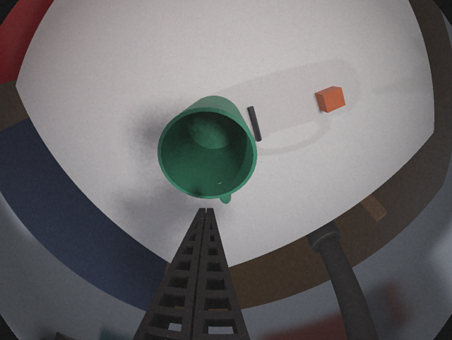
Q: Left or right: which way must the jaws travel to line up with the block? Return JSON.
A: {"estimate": "right"}
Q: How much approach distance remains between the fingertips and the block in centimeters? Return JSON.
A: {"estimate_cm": 12.5}
